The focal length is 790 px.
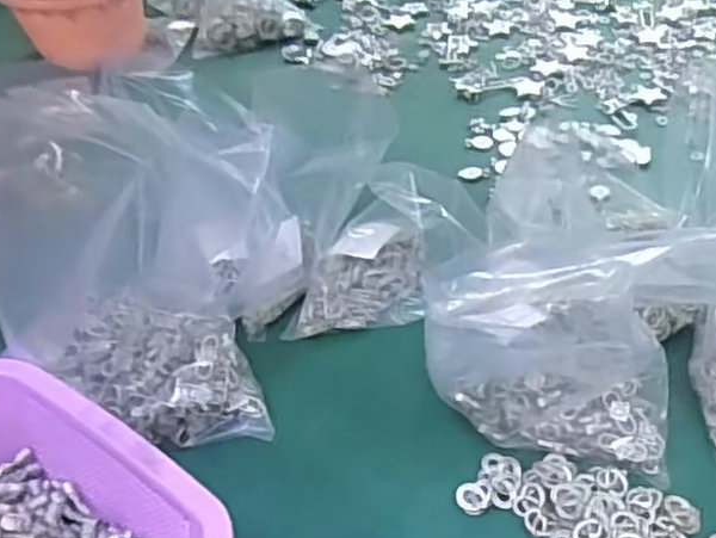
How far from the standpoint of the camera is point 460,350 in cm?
50.3

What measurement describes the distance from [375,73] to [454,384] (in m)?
0.478

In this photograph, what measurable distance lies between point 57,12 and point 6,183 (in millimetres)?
494

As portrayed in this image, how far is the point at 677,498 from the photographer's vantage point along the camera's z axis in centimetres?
43.2

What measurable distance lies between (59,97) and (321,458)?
498 mm

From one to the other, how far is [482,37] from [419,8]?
105mm

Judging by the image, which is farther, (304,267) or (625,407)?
(304,267)

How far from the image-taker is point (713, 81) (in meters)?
0.820

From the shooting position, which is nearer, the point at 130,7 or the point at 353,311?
the point at 353,311

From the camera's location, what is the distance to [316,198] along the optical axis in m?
0.612

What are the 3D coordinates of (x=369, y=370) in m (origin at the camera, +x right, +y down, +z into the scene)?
(0.009, 0.073, 0.555)

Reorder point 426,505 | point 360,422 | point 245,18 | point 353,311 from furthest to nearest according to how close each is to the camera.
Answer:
point 245,18 > point 353,311 > point 360,422 > point 426,505

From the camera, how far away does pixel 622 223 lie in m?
0.535

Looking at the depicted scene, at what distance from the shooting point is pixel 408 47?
3.061 ft

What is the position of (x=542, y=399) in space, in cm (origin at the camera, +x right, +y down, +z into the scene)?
(11.8, 8.3, 48.5)

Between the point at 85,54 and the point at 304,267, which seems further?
the point at 85,54

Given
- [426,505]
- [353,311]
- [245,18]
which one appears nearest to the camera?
[426,505]

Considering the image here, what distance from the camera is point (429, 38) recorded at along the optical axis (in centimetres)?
94.2

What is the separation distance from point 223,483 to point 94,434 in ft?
0.287

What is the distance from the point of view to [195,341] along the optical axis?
0.533m

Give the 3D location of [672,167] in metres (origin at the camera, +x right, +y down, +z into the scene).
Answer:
(0.285, -0.091, 0.701)

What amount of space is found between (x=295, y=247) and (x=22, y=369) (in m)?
0.214

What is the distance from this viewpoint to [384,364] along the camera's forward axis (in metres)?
0.558
